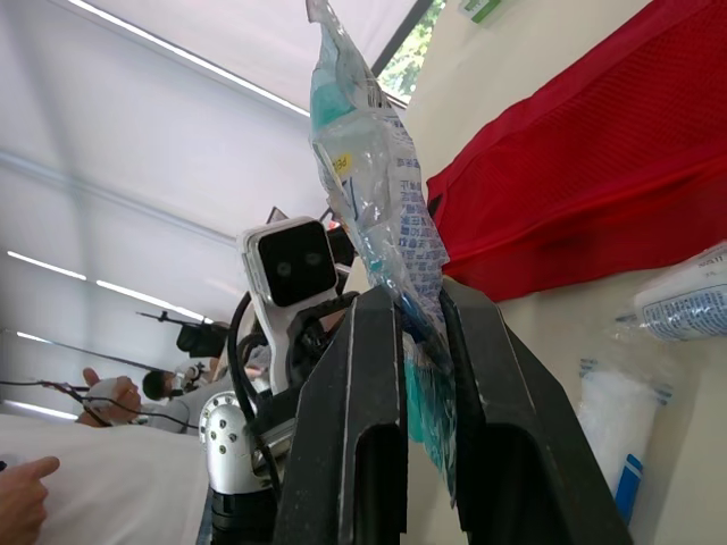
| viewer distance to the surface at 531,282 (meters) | 0.289 |
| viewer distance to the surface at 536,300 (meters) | 0.278 |
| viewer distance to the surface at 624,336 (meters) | 0.209 |
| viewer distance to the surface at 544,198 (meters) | 0.300 |
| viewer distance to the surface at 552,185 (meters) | 0.297 |
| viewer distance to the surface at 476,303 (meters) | 0.077 |
